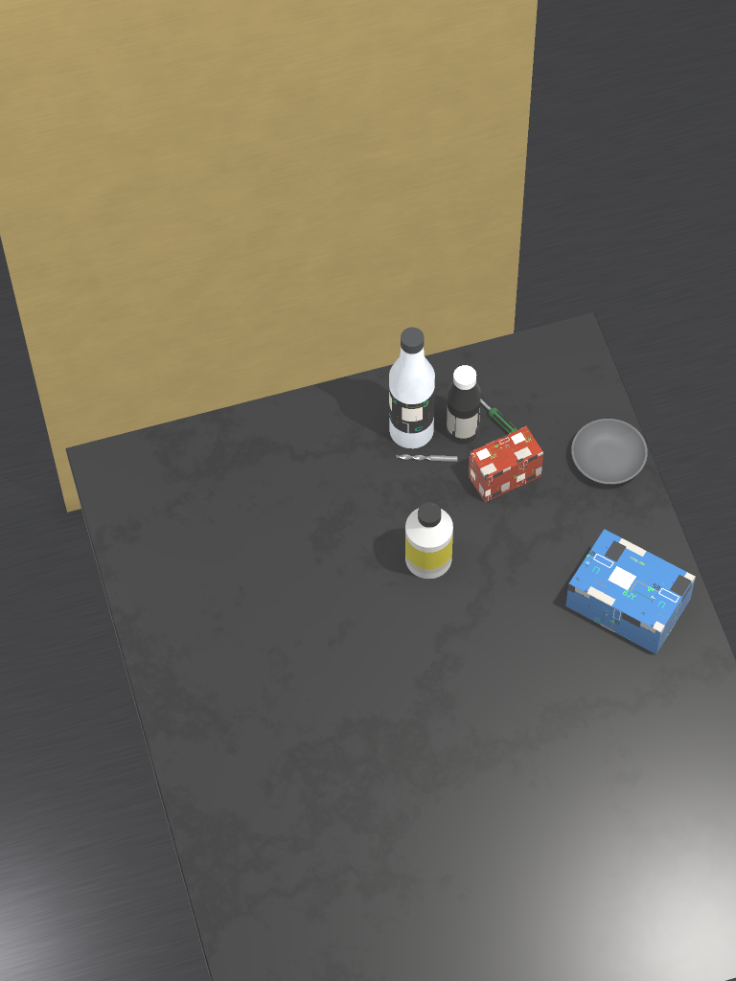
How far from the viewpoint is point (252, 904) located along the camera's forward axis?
3061 mm

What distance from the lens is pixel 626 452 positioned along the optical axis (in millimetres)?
3365

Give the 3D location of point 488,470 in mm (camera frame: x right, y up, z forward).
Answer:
(158, 26, 3283)

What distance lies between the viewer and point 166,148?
3.429m

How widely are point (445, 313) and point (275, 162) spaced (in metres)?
0.564

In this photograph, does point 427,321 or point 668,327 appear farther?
point 668,327

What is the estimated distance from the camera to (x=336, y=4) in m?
3.274

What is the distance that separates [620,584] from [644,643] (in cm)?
8.4

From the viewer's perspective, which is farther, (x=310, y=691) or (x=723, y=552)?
(x=723, y=552)

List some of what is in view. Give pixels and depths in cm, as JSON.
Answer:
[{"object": "bottle", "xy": [428, 541], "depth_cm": 320.0}, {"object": "bowl", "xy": [609, 451], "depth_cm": 336.6}]

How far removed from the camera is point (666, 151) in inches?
178.62

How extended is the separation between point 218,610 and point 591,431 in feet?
1.844

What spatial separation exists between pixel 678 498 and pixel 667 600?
3.327 feet

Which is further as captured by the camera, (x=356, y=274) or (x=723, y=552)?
(x=723, y=552)

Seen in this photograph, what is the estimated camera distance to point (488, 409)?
339.8 centimetres

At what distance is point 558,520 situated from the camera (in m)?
3.320

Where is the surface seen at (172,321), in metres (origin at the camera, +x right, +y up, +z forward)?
(-0.296, 0.257, 3.791)

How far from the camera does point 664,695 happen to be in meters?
3.193
